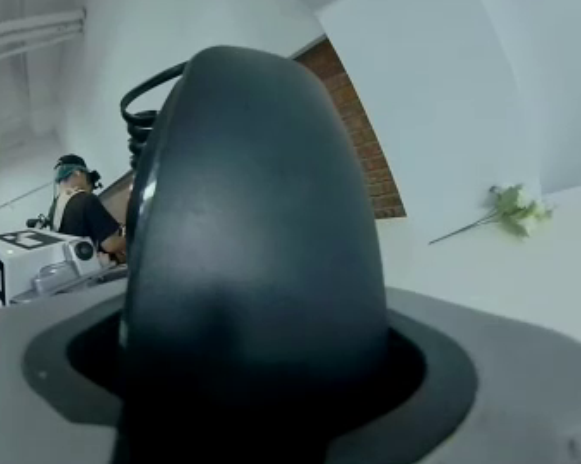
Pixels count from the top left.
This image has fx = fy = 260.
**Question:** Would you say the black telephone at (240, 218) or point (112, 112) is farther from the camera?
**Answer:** point (112, 112)

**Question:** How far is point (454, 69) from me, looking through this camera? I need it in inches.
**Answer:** 14.9

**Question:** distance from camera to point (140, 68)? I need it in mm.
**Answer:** 816

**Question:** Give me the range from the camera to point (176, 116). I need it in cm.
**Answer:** 7.0

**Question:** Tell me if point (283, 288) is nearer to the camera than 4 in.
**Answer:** yes

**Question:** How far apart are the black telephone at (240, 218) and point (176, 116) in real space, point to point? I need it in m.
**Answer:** 0.038

